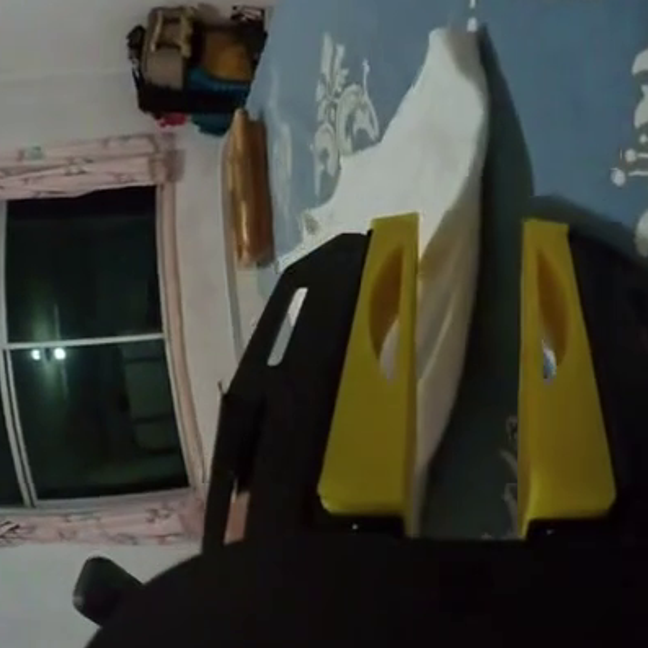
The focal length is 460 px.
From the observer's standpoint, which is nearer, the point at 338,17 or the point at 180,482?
the point at 338,17

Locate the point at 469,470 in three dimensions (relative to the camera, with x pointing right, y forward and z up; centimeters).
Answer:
(11.7, 37.5, -13.0)

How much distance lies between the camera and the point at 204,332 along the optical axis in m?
4.868

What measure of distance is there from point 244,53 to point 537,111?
446.7 cm

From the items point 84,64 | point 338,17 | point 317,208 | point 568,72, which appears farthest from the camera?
point 84,64

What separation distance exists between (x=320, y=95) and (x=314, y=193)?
17.8 cm

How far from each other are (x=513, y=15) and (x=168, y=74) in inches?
173.04

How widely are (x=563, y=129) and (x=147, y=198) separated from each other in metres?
5.315

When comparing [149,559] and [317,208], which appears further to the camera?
[149,559]

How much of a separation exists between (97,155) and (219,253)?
1.684 m

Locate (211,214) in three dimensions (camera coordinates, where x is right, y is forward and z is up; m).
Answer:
(-1.237, 4.851, 1.110)

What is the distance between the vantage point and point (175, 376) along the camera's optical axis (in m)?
4.898

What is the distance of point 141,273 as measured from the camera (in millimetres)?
4995

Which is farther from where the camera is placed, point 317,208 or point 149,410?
point 149,410

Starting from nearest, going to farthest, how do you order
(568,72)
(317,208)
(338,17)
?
1. (568,72)
2. (338,17)
3. (317,208)

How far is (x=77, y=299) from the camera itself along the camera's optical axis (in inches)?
192.79

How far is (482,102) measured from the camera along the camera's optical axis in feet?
0.845

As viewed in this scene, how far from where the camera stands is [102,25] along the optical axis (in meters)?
3.773

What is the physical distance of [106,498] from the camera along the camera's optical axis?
4.980 metres

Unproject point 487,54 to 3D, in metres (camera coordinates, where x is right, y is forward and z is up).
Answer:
(0.102, 0.257, 0.180)

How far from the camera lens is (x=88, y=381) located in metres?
4.972

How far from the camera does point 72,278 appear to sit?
486.7cm

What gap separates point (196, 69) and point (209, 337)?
2.603 meters
